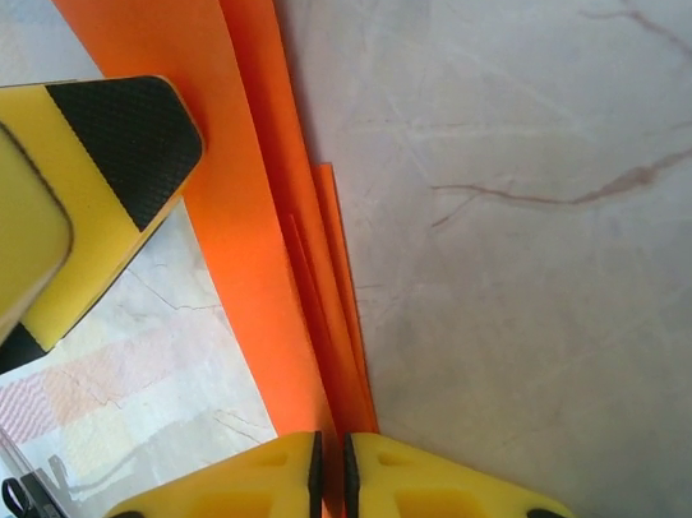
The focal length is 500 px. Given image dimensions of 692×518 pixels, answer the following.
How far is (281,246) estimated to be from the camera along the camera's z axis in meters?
0.087

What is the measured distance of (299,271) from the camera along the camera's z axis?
0.284 feet

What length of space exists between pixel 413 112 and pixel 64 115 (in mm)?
58

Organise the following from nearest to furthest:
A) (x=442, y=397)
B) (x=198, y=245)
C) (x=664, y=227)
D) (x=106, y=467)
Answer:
(x=664, y=227)
(x=442, y=397)
(x=198, y=245)
(x=106, y=467)

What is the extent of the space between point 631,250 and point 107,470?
0.259 metres

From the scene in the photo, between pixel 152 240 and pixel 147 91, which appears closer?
pixel 147 91

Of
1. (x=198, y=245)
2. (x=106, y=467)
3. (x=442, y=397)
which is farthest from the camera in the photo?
(x=106, y=467)

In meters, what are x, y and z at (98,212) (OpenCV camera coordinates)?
(-0.045, -0.008, 0.089)

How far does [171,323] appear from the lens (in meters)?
0.137

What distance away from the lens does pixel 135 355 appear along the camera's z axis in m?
0.164

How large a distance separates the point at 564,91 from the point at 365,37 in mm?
28

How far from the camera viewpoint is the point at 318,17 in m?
0.073

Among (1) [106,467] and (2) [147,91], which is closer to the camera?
(2) [147,91]

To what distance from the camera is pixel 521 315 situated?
0.208ft

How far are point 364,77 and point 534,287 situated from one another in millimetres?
36

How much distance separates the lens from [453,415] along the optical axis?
2.98 inches

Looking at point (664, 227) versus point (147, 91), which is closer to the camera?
point (664, 227)

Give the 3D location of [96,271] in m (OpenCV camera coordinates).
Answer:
(-0.049, 0.002, 0.095)

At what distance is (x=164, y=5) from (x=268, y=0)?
0.088 feet

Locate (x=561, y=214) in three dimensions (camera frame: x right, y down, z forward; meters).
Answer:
(0.024, -0.005, 0.057)

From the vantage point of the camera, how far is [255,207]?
0.290ft

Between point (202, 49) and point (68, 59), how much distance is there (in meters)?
0.077

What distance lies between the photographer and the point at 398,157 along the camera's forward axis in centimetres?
7.0
